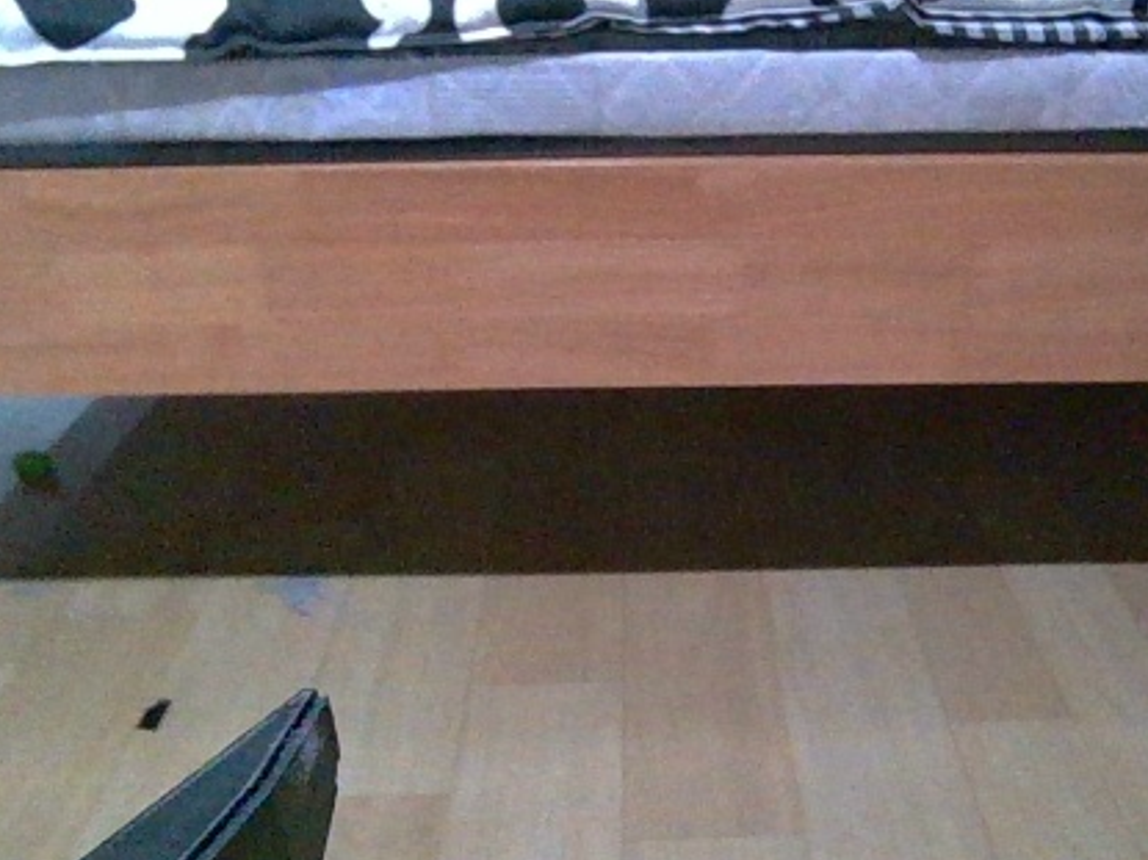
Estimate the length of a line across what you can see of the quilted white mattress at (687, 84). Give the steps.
Real size ≈ 5.6 cm
Endpoints: (687, 50), (689, 136)
Size in pixels = √((689 − 687)² + (136 − 50)²) = 86 px
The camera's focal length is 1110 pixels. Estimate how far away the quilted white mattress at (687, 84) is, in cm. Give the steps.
Depth = focal length × real size / size in pixels = 1110 × 5.6 / 86 = 72.3 cm
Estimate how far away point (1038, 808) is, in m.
0.809
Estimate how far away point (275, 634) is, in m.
0.986
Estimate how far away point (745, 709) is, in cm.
90.1
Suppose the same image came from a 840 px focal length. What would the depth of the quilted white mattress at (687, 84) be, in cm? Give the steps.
Depth = focal length × real size / size in pixels = 840 × 5.6 / 86 = 54.7 cm
